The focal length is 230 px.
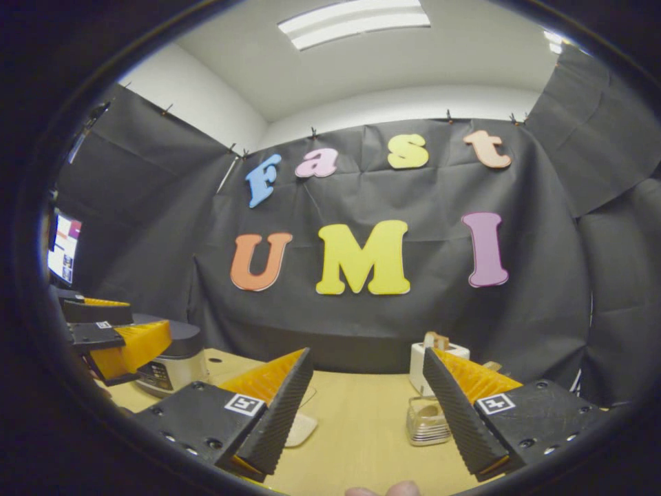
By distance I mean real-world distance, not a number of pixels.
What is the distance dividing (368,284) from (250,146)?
2534 mm

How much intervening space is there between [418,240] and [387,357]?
0.48 metres

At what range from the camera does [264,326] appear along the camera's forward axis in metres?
0.85

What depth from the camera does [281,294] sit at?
0.88m

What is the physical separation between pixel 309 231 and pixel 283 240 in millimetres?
130

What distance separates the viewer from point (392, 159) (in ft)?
3.23

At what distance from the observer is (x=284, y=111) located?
2726 mm

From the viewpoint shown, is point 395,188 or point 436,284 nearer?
point 436,284

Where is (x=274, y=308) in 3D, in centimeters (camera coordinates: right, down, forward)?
(-23.2, 26.8, 86.5)

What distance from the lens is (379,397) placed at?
0.48 meters

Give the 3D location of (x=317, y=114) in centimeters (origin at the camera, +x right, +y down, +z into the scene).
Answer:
(-24.3, -200.5, 251.2)

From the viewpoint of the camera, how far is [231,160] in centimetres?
140.8

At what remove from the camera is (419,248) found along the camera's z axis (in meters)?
0.74

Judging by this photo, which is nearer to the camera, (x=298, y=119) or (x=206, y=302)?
(x=206, y=302)

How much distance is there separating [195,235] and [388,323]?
1.13 metres

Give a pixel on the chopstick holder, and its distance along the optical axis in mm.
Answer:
[427,421], 214 mm

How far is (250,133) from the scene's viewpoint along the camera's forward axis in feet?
7.81

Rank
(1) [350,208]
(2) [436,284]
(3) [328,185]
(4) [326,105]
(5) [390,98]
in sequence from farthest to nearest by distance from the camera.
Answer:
1. (4) [326,105]
2. (5) [390,98]
3. (3) [328,185]
4. (1) [350,208]
5. (2) [436,284]
